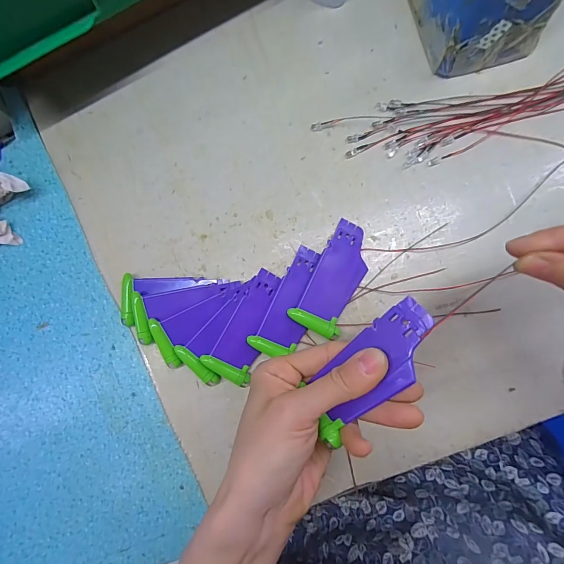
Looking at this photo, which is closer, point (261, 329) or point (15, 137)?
point (261, 329)

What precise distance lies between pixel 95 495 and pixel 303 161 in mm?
332

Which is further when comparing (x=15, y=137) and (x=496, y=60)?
(x=15, y=137)

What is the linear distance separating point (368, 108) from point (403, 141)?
39mm

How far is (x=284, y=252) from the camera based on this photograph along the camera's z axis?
0.964ft

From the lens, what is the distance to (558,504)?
1.026ft

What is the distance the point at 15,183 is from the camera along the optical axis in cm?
29.0

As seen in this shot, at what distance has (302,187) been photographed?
29.8 cm

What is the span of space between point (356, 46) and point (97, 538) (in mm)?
466

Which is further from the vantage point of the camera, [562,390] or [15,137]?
[15,137]

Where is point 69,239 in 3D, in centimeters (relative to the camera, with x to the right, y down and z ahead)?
(-19.3, -3.7, 30.6)

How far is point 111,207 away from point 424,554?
15.47 inches

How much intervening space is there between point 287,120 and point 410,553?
37.5cm

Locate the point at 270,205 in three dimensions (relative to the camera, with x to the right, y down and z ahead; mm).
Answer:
(-11, -63, 298)

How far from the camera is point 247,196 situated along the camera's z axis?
300mm

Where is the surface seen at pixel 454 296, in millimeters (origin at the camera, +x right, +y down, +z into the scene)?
(132, 12, 279)

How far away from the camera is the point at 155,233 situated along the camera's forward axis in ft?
0.99

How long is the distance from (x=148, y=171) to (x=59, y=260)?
0.11m

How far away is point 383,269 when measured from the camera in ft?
0.94

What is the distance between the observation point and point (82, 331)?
298 millimetres

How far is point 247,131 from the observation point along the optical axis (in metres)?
0.31
